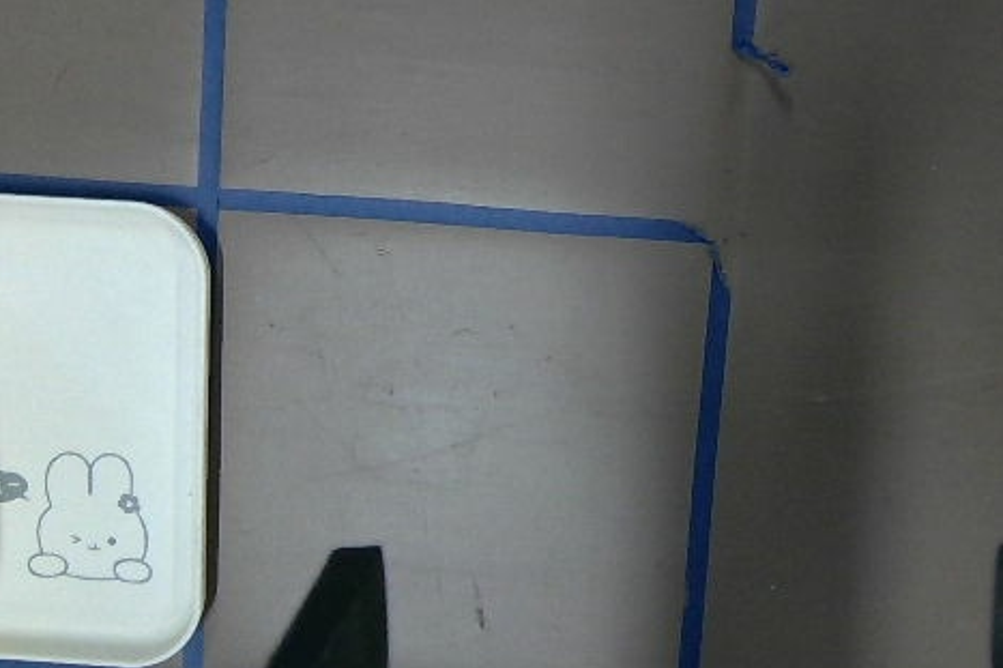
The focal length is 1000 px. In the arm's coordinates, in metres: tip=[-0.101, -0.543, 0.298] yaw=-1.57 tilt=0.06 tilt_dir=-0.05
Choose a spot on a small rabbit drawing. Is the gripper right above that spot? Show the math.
Small rabbit drawing: at (93, 535)
Spot straight below the gripper: (652, 298)
Error right in the image ≈ -0.271 m
Error up in the image ≈ -0.110 m
Image right, in the arm's axes = (cos(yaw), sin(yaw)) = (cos(-1.57), sin(-1.57)) = (0.001, -1.000)
Image up, in the arm's axes = (-sin(yaw), cos(yaw)) = (1.000, 0.001)
Move = error right * image right + error up * image up = -0.271 * (0.001, -1.000) + (-0.110) * (1.000, 0.001) = (-0.110, 0.271) m
Goal = tip + move = (-0.101, -0.543) + (-0.110, 0.271) = (-0.211, -0.272) m
Length of the move = sqrt((-0.110)^2 + 0.271^2) = 0.292 m
Lined up (within 0.02 m)? 0.292 >= 0.02, so no
